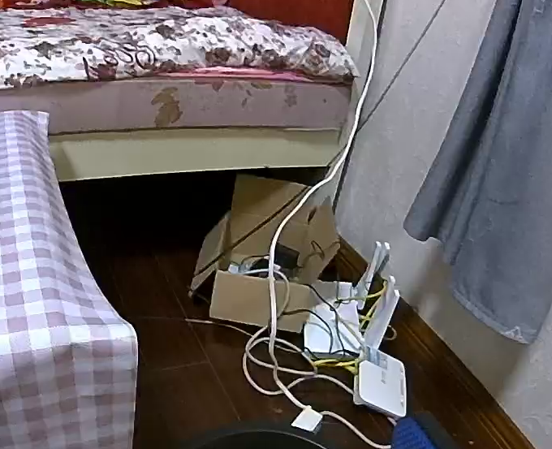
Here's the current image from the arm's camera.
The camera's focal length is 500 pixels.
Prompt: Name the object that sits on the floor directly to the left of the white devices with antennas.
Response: It is an open cardboard box.

Prompt: Depth estimate for the cardboard box @ x=252, y=280, please.
Response: It's 97.2 centimeters away.

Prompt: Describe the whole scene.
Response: A bed with floral bedding stands over a dark wooden floor, with an open cardboard box partly beneath it. White networking devices and tangled white, yellow and dark cables lie beside the box near the wall. A checkered cloth hangs on the left and a grey-blue cloth hangs on the right.

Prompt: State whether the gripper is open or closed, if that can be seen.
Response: Can't tell; no jaws clearly visible.

Prompt: Which of the router @ x=383, y=381 and the bed @ x=58, y=69 is at the front, depth-wise?
Response: The bed is closer to the camera.

